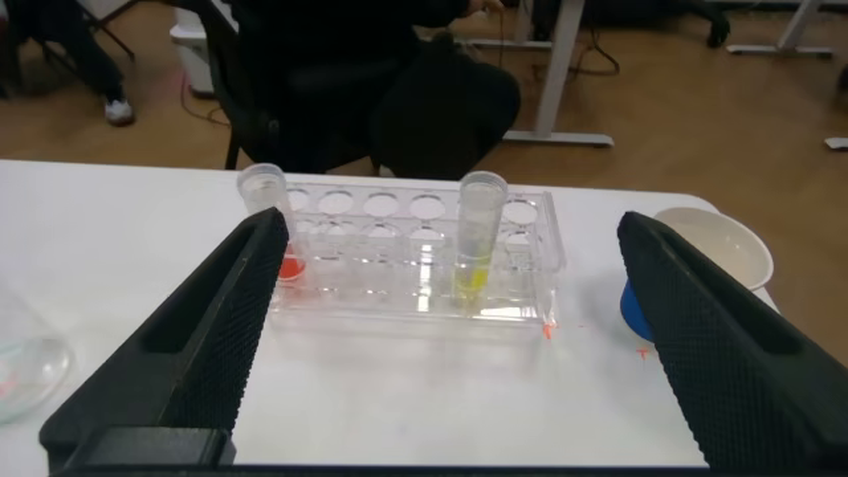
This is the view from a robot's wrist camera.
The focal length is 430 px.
**Question:** I'm wondering whether the tube is less wide than 5 centimetres. Answer yes or no.
**Answer:** yes

**Question:** Could you estimate how far the tube is from the camera? In centimeters, please. Roughly is fine. Spell it out.
**Answer:** thirty centimetres

